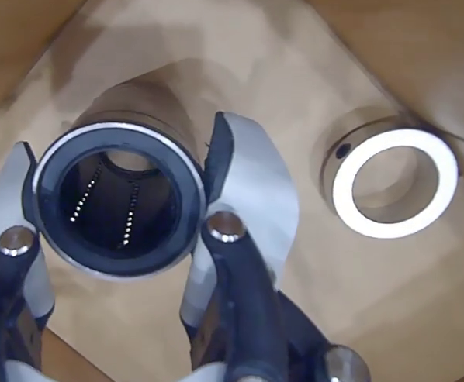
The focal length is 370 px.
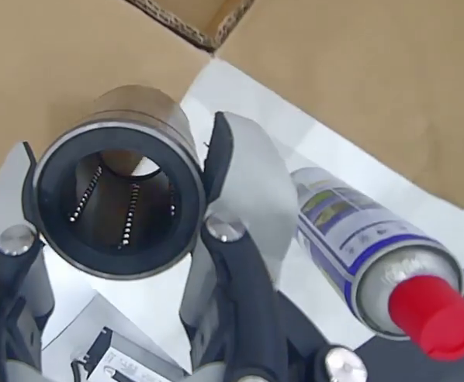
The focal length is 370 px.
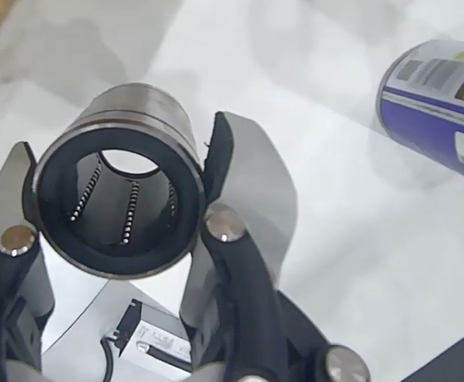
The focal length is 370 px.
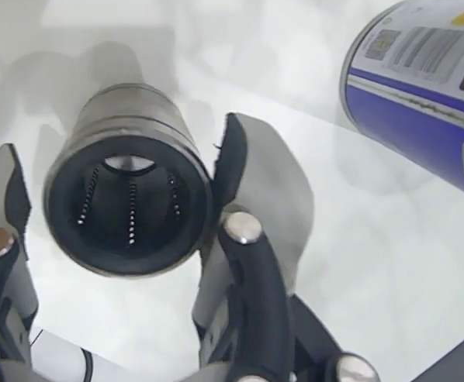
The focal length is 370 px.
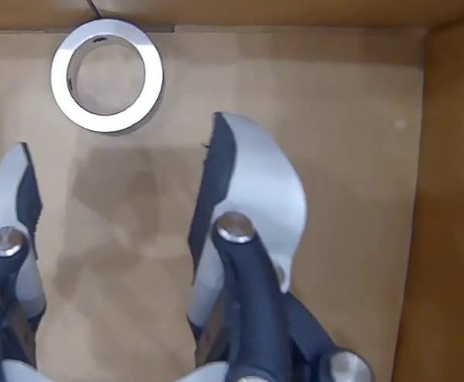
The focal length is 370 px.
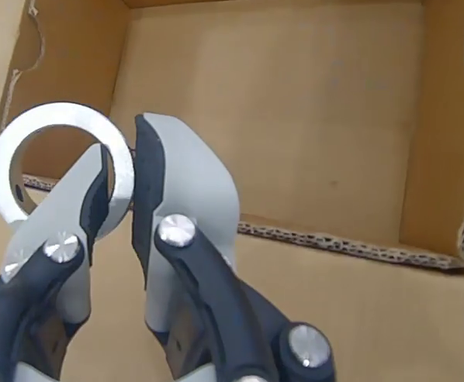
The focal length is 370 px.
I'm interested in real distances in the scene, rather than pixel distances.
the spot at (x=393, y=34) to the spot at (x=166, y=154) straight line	31 cm
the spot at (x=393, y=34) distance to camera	34 cm
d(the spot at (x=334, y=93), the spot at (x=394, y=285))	21 cm
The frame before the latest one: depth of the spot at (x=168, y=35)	16 cm
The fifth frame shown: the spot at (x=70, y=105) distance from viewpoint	15 cm
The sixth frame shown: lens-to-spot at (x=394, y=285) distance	19 cm
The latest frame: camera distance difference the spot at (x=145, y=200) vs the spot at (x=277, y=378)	4 cm
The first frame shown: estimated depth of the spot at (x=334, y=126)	17 cm
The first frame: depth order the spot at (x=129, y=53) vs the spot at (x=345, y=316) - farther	The spot at (x=345, y=316)
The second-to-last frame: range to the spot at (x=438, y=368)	17 cm
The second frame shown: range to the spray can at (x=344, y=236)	28 cm
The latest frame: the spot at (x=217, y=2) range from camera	38 cm
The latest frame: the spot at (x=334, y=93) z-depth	35 cm
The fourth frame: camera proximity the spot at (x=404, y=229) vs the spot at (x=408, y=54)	The spot at (x=408, y=54)
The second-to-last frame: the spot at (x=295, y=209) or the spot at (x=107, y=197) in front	The spot at (x=295, y=209)
